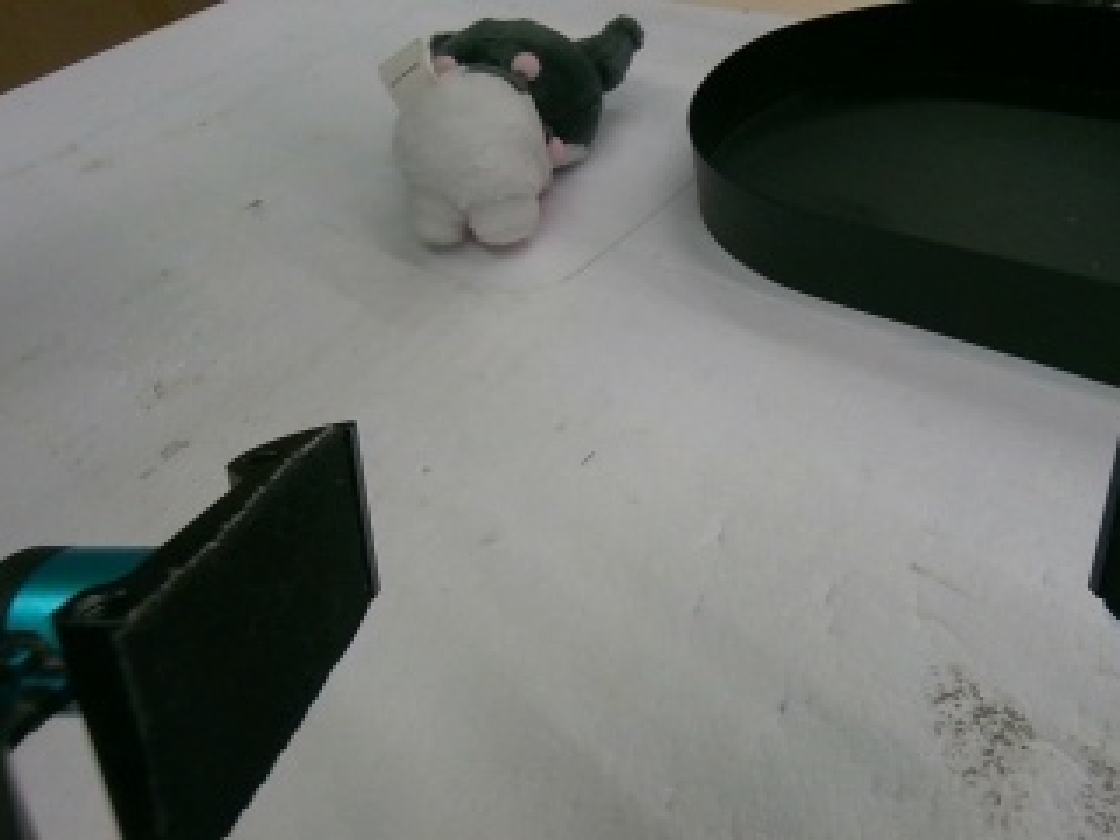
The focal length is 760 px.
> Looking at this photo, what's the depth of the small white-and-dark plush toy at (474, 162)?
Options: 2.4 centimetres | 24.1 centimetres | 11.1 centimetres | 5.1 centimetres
24.1 centimetres
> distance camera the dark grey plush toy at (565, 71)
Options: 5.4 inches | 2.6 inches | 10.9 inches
10.9 inches
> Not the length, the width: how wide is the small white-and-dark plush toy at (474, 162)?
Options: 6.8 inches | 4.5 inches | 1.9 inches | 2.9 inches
1.9 inches
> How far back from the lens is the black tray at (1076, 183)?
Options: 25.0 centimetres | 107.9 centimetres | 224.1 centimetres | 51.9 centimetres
25.0 centimetres
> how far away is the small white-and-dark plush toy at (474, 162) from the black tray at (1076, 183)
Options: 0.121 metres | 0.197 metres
0.197 metres
